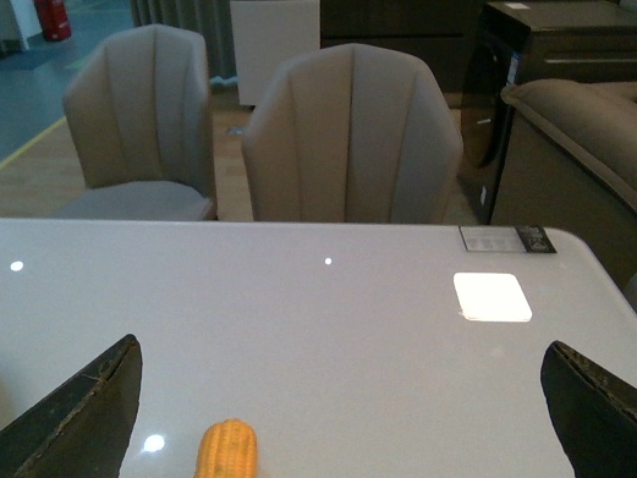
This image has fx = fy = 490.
Prompt: Is point (350, 470) or is point (181, 105) the farther one from the camera?
Response: point (181, 105)

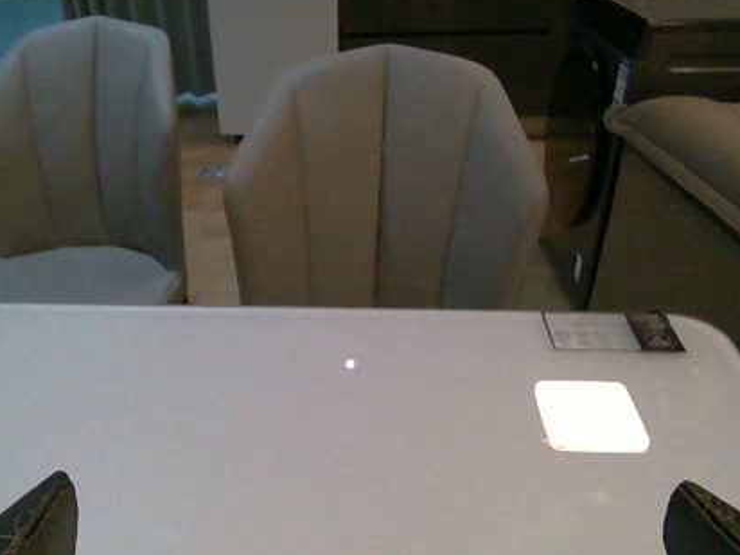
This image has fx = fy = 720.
Prompt: Is point (451, 471) or is point (123, 541) the farther one from the camera?
Response: point (451, 471)

